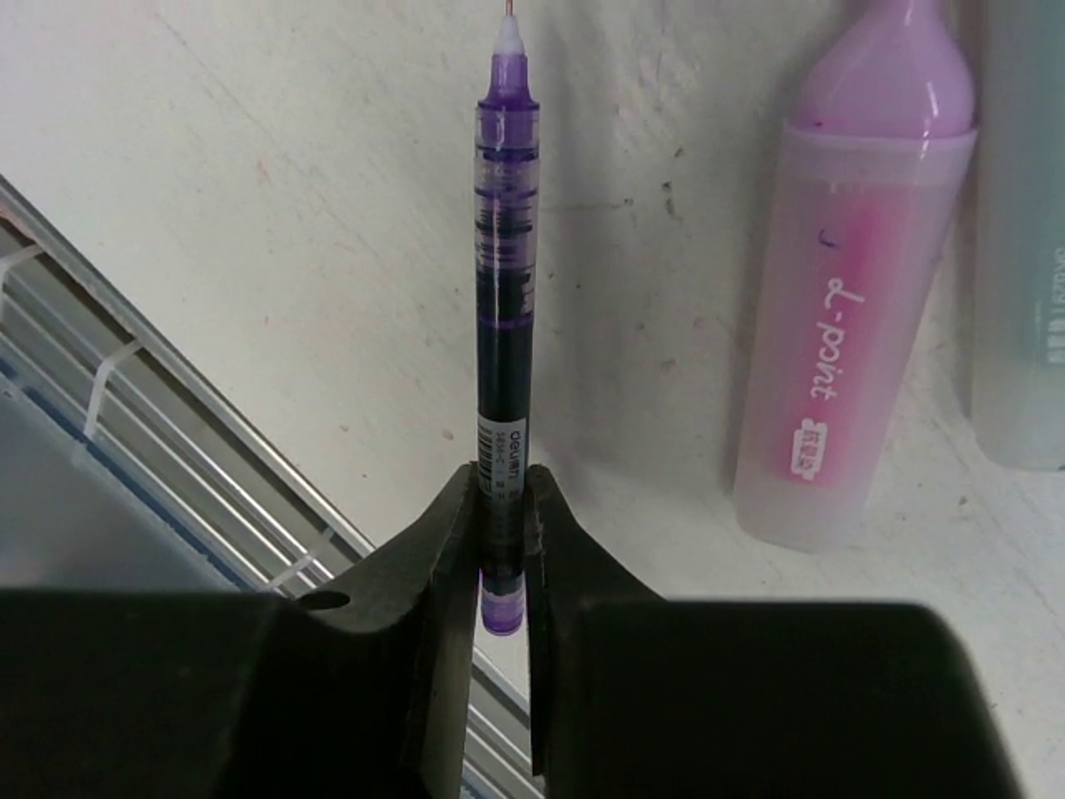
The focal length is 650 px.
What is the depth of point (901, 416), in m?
0.12
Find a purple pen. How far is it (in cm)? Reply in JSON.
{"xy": [508, 115], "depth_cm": 9.0}
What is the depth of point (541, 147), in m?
0.12
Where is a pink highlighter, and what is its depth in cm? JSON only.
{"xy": [882, 133], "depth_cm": 8.2}
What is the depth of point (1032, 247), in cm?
8.2
